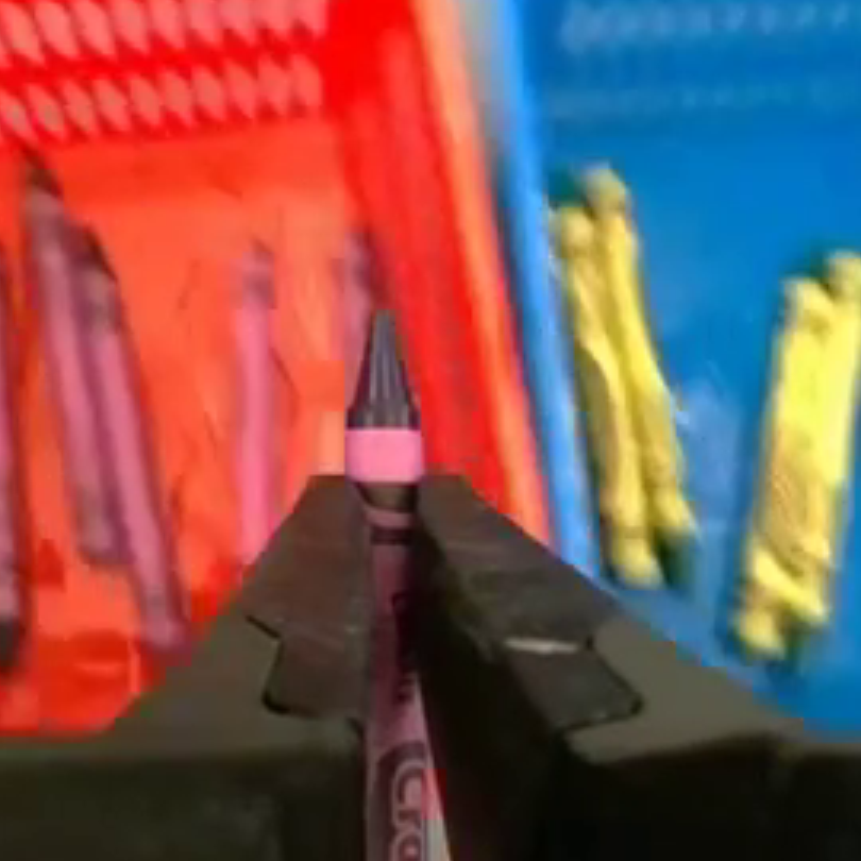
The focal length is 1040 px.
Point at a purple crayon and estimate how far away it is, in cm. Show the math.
Pixel: (49, 228)
Endpoints: (47, 169), (93, 561)
Span in the image = √((93 − 47)² + (561 − 169)²) = 395 px
Actual span ≈ 8.5 cm
Distance from the camera = focal length × actual span ÷ span in the image = 1040 × 8.5 ÷ 395 = 22.4 cm
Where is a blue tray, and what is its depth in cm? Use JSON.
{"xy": [843, 90], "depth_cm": 22.6}
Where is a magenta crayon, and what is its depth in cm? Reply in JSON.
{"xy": [390, 467], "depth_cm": 10.1}
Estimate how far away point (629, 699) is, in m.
0.063
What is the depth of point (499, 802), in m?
0.074
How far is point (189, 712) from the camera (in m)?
0.062
